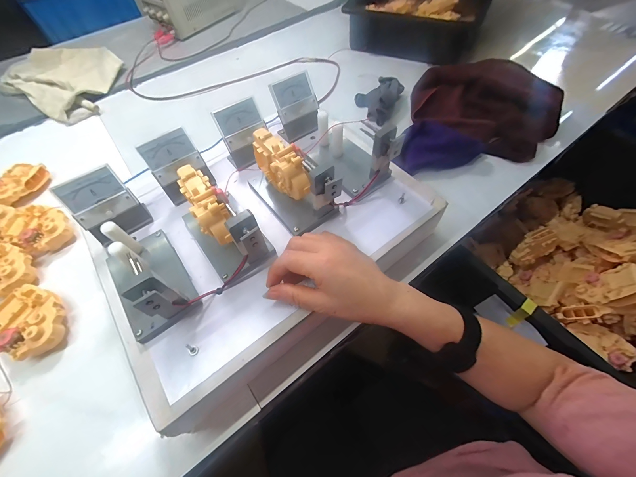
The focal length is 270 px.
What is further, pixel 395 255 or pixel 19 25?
pixel 19 25

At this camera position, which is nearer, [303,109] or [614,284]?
[303,109]

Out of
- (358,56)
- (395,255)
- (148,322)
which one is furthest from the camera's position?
(358,56)

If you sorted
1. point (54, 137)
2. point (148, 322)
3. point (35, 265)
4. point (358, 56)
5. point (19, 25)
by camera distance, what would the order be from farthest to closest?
point (19, 25) > point (358, 56) > point (54, 137) > point (35, 265) > point (148, 322)

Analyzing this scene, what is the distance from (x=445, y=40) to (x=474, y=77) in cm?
16.5

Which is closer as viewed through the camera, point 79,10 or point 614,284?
point 614,284

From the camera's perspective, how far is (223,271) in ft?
1.003

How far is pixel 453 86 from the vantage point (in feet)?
1.783

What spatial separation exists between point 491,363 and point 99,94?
94.1 centimetres

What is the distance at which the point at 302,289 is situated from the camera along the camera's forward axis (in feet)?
0.889

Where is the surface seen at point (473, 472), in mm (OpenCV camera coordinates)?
(189, 285, 327)

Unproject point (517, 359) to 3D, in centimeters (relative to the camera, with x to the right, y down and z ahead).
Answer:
(20.1, 12.2, 27.2)

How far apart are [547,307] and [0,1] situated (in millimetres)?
2355

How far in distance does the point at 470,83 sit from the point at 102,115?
793 mm

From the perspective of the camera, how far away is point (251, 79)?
666mm

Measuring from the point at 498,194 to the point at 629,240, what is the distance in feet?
1.282

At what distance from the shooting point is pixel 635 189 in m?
0.777

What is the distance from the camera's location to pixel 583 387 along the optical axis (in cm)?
25.5

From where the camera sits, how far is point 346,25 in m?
0.692

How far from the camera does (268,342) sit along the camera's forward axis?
10.80 inches

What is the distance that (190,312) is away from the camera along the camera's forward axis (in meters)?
0.290

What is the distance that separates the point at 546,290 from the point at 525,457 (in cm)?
31.5

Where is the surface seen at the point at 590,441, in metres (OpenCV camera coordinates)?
(0.226, 0.168, 0.224)
